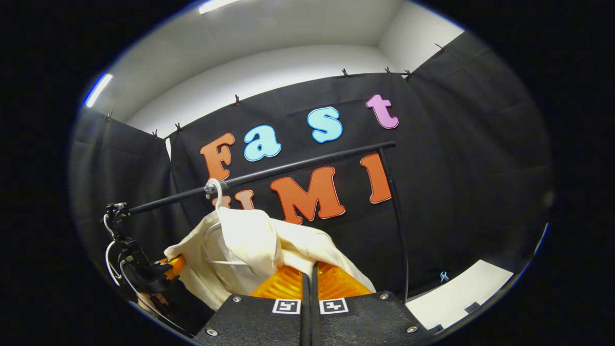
### How far off is the point at column 286, row 98 from whoever took this picture?
[A] 103.3 cm
[B] 218.7 cm
A

### What's the spatial distance between the point at column 234, row 98 and the point at column 318, row 145?
[A] 46.7 cm
[B] 15.0 cm
[C] 26.5 cm
[D] 82.4 cm
D

### Looking at this photo, what's the depth of the point at column 172, row 218?
[A] 352.3 cm
[B] 218.7 cm
[C] 84.3 cm
[D] 135.8 cm
C

### What depth does the camera see the point at column 182, row 185 at?
[A] 57.1 cm
[B] 98.9 cm
B

### depth of the point at column 405, row 207
[A] 87.3 cm
[B] 141.3 cm
[C] 53.9 cm
A

### distance camera the point at column 253, row 129
[A] 99.0 cm
[B] 152.8 cm
[C] 64.1 cm
[D] 235.9 cm
A

